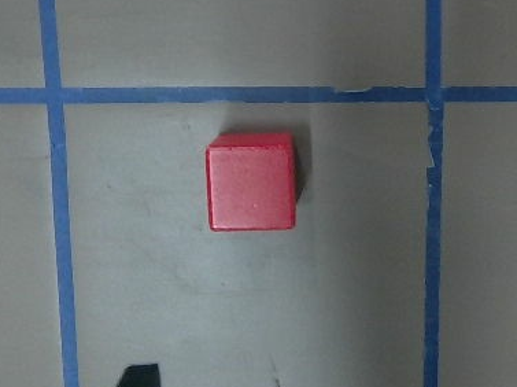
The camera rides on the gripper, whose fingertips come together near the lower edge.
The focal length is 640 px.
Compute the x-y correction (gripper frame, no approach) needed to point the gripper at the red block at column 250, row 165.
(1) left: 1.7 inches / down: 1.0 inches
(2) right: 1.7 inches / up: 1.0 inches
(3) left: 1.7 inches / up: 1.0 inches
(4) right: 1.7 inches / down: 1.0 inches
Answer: (3)
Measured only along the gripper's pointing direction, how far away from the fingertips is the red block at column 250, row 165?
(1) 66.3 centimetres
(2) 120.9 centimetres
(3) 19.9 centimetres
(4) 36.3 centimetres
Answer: (3)
